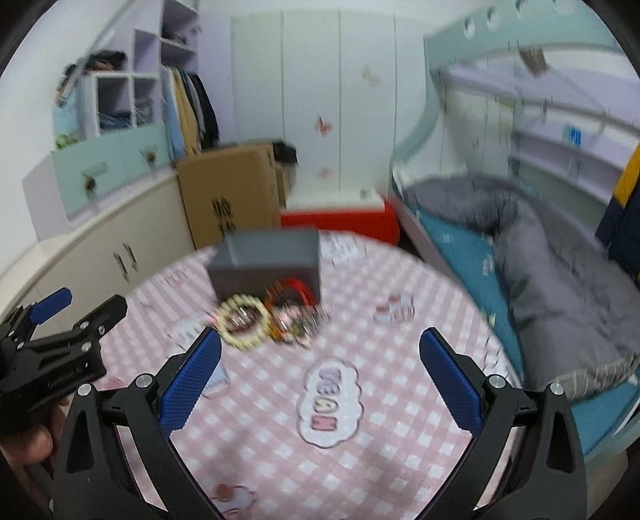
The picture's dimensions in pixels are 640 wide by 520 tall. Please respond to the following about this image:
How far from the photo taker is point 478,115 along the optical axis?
138.5 centimetres

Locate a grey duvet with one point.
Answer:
[551,256]

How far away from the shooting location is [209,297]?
0.34m

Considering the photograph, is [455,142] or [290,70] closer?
[290,70]

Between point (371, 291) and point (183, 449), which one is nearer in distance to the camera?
point (183, 449)

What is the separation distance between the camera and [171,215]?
1.02m

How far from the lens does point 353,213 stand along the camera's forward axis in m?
1.51

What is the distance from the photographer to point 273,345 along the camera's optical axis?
265mm

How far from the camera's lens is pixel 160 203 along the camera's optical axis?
931 millimetres

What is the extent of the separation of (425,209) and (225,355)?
4.323ft

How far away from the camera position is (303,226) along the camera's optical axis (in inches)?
61.06

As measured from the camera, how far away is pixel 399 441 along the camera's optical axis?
0.16 metres

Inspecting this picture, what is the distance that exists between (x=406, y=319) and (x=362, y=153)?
5.269 feet

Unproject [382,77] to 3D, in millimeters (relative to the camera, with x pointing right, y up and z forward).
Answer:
(434, 1271, 1323)

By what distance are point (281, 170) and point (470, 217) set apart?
1.10m

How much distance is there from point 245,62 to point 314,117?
2.209ft

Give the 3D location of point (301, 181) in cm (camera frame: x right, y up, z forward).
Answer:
(-13.0, 58.5, 175.7)

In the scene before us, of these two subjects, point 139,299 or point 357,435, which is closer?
point 357,435
